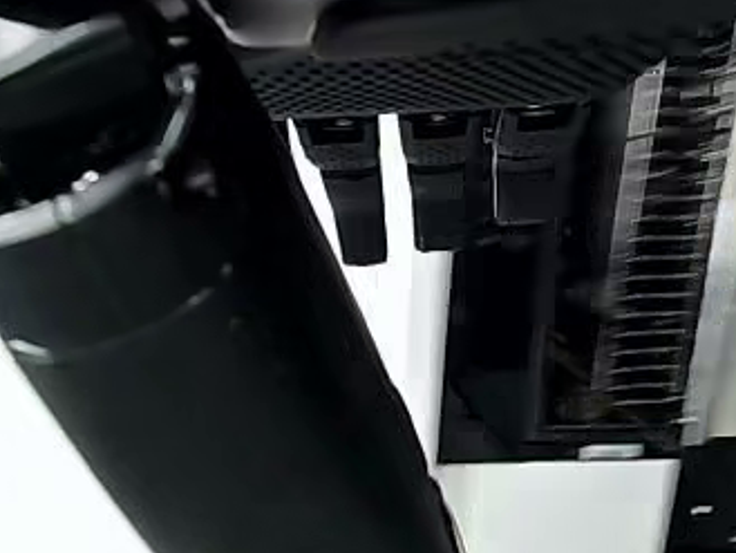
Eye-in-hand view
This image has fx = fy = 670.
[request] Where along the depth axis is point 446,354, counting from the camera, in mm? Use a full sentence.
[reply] The z-distance from the camera to point 446,354 is 570 millimetres.
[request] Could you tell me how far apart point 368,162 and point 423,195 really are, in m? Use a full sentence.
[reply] The distance separating point 368,162 and point 423,195 is roughly 0.023 metres.
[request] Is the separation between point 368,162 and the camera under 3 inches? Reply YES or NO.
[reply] NO.
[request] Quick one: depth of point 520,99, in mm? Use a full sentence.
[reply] The z-distance from the camera to point 520,99 is 88 millimetres.
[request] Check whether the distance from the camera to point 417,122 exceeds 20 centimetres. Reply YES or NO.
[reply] NO.
